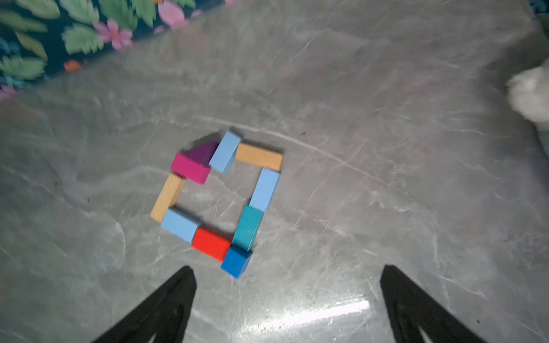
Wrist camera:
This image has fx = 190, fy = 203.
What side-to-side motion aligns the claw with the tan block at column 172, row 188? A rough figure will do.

I'd say 18 cm to the left.

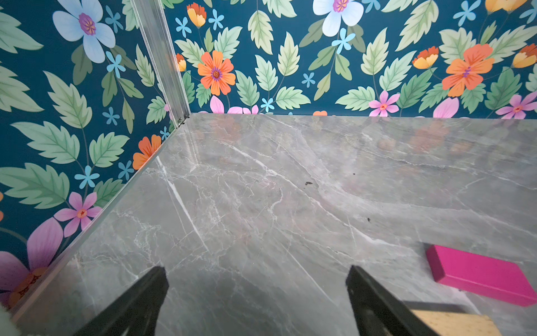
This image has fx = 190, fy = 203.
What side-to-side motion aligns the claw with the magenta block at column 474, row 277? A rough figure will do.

I'd say 18 cm to the right.

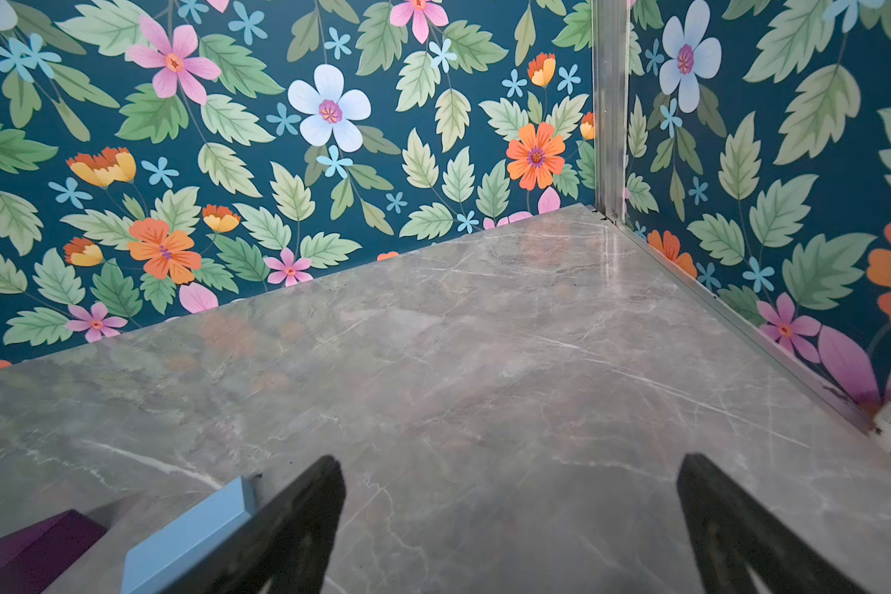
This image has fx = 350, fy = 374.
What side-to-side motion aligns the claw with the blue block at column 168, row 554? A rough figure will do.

I'd say 19 cm to the left.

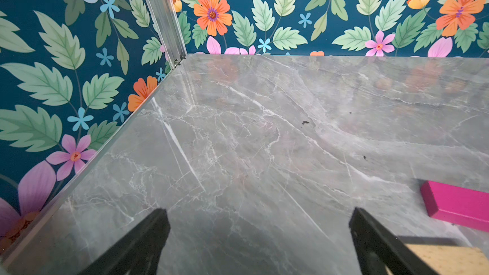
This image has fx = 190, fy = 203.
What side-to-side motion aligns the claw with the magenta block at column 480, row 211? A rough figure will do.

I'd say 18 cm to the right.

